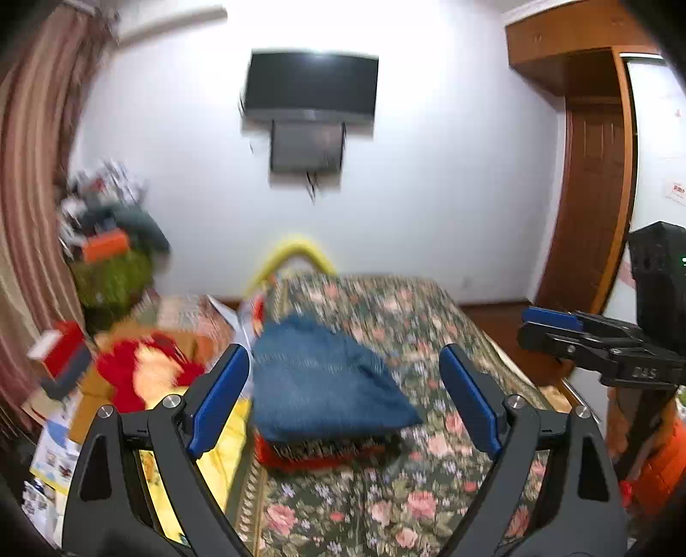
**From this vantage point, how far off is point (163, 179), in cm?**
126.3

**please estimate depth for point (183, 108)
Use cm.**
110.5

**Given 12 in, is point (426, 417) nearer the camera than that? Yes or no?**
no

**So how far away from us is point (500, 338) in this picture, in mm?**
1655

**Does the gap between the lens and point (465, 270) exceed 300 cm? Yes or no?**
no

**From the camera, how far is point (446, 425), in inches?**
17.7

